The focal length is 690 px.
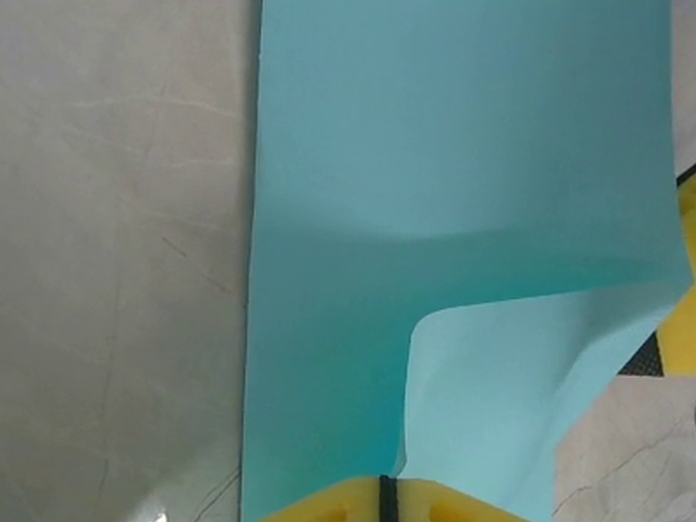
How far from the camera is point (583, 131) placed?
0.159 metres

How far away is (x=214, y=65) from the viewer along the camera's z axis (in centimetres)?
10.8

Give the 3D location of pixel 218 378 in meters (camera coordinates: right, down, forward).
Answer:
(-0.020, 0.019, 0.109)

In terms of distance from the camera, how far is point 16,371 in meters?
0.090

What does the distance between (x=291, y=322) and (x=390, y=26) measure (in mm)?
59

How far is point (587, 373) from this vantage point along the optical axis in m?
0.152

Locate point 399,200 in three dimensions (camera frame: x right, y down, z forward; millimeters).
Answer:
(10, -12, 131)

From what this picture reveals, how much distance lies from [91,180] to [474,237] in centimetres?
7.7

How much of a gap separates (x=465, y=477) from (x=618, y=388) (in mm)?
80

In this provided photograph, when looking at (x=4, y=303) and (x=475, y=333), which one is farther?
(x=475, y=333)

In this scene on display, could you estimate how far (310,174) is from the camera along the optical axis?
120mm

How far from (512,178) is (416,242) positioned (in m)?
0.031

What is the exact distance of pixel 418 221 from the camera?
13.4 centimetres

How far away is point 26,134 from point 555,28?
12.0 cm

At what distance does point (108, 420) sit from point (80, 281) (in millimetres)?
20

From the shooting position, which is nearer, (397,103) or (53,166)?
(53,166)

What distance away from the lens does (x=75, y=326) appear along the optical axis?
95 mm

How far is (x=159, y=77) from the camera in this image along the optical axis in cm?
10.2

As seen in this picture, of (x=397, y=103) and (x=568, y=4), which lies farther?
(x=568, y=4)

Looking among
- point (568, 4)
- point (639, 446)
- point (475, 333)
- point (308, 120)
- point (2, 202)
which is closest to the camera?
point (2, 202)

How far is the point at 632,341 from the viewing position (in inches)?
6.02

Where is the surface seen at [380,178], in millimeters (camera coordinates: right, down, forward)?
(6, -16, 129)

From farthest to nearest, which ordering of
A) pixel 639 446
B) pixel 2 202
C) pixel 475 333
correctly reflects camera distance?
pixel 639 446 → pixel 475 333 → pixel 2 202
